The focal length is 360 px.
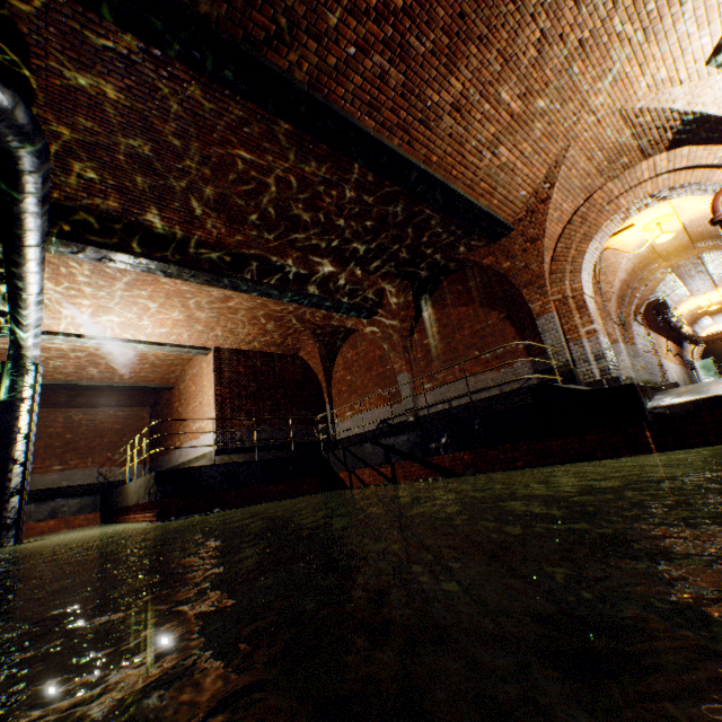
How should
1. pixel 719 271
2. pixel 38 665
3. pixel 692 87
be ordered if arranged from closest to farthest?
pixel 692 87
pixel 38 665
pixel 719 271

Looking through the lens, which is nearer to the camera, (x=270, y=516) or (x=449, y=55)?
(x=449, y=55)

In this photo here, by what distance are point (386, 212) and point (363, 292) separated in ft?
11.6

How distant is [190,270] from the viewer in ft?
27.8

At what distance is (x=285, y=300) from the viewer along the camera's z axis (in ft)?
34.7

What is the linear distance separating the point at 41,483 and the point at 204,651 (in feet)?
44.8

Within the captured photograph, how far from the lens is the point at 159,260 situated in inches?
317

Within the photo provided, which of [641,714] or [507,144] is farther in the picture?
[507,144]

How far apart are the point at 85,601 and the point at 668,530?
19.6 m

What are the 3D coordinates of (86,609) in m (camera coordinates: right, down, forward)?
(-10.97, 9.94, 14.42)

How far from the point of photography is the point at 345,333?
49.3 feet

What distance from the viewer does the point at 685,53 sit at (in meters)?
5.64

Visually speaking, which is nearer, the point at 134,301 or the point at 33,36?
the point at 33,36

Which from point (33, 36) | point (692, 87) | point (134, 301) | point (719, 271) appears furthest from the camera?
point (719, 271)

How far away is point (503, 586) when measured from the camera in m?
7.27

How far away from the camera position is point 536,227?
8.71 meters

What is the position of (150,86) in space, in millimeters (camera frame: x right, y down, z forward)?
(-2869, -3745, 4922)

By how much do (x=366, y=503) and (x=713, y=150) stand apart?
439 inches

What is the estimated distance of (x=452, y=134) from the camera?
6.37 metres

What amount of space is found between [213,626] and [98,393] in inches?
535

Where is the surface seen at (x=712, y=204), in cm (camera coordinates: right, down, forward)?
(673, -299, 692)

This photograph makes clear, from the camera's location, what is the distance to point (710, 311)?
19.3m

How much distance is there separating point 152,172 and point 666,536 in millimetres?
10294
